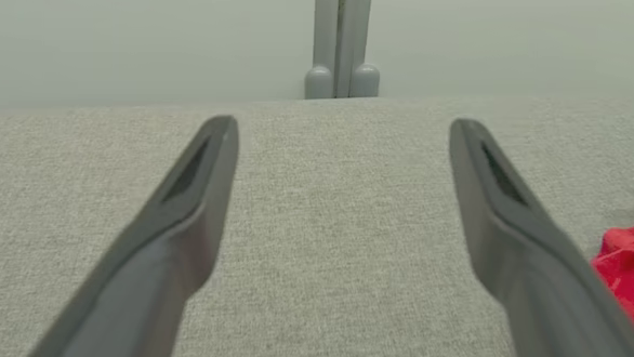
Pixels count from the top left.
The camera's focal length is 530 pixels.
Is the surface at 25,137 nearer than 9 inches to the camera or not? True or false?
False
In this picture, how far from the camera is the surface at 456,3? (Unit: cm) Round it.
71 centimeters
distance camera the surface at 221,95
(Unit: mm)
732 millimeters
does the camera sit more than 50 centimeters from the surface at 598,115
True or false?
False
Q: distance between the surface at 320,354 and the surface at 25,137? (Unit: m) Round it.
0.25 meters
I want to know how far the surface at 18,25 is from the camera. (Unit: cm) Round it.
63 centimeters
